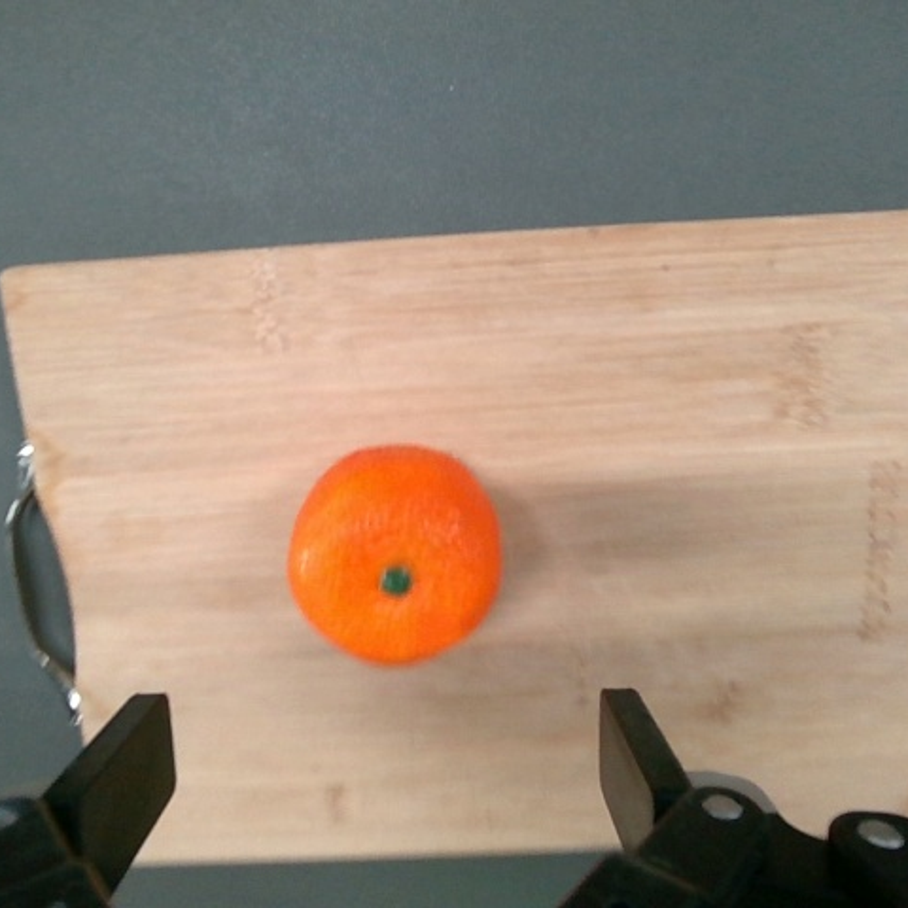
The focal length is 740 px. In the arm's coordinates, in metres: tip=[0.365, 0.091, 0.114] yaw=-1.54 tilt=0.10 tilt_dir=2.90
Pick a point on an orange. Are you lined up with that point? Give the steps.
Orange: at (394, 558)
Going straight down, the gripper lands at: (405, 633)
Error right in the picture: about -0.002 m
Error up in the picture: about 0.024 m
Picture right, in the arm's axes = (cos(yaw), sin(yaw)) = (cos(-1.54), sin(-1.54)) = (0.031, -1.000)
Picture up, in the arm's axes = (-sin(yaw), cos(yaw)) = (1.000, 0.031)
Move = error right * picture right + error up * picture up = -0.002 * (0.031, -1.000) + 0.024 * (1.000, 0.031) = (0.024, 0.003) m
Target = tip + move = (0.365, 0.091) + (0.024, 0.003) = (0.389, 0.094) m
Distance to move = sqrt(0.024^2 + 0.003^2) = 0.024 m
Lined up (within 0.02 m)? 0.024 >= 0.02, so no
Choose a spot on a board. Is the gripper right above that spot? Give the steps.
Board: at (704, 415)
Going straight down, the gripper lands at: (405, 633)
Error right in the picture: about 0.103 m
Error up in the picture: about 0.058 m
Picture right, in the arm's axes = (cos(yaw), sin(yaw)) = (cos(-1.54), sin(-1.54)) = (0.031, -1.000)
Picture up, in the arm's axes = (-sin(yaw), cos(yaw)) = (1.000, 0.031)
Move = error right * picture right + error up * picture up = 0.103 * (0.031, -1.000) + 0.058 * (1.000, 0.031) = (0.061, -0.101) m
Target = tip + move = (0.365, 0.091) + (0.061, -0.101) = (0.426, -0.010) m
Distance to move = sqrt(0.061^2 + (-0.101)^2) = 0.118 m
Lined up (within 0.02 m)? 0.118 >= 0.02, so no
